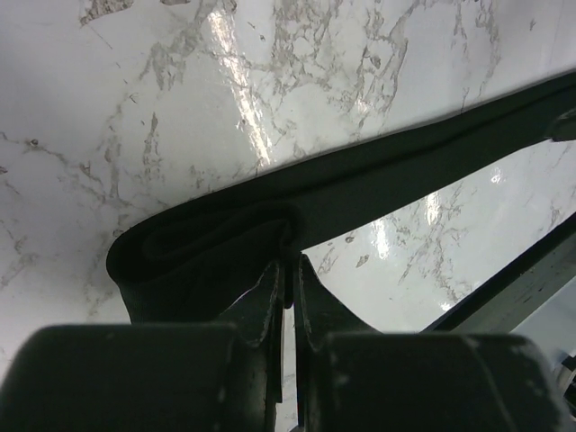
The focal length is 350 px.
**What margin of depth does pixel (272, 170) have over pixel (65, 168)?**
4.3 centimeters

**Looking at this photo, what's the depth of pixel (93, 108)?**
11.4 centimeters

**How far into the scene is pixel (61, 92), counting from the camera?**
10.8 centimeters

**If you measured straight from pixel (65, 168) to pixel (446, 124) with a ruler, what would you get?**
19.0 centimeters

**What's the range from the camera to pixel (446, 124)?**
20.3 centimeters

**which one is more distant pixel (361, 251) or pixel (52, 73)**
pixel (361, 251)

